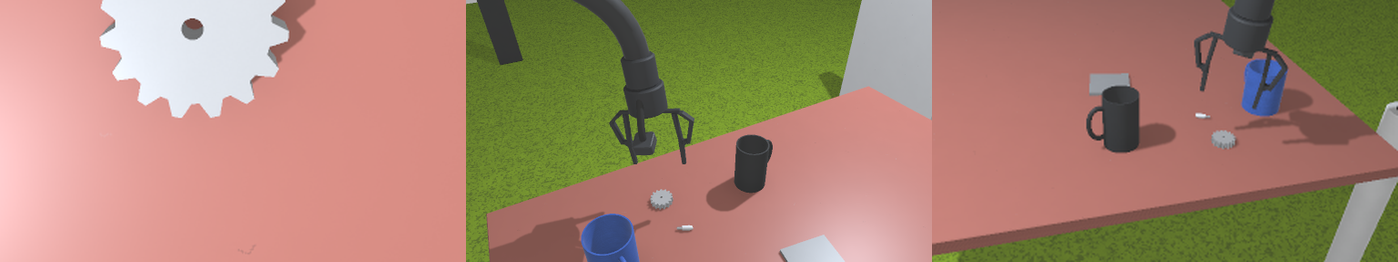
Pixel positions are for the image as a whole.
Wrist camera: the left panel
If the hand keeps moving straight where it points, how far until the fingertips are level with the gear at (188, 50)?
0.095 m
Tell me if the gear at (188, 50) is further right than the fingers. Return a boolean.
true
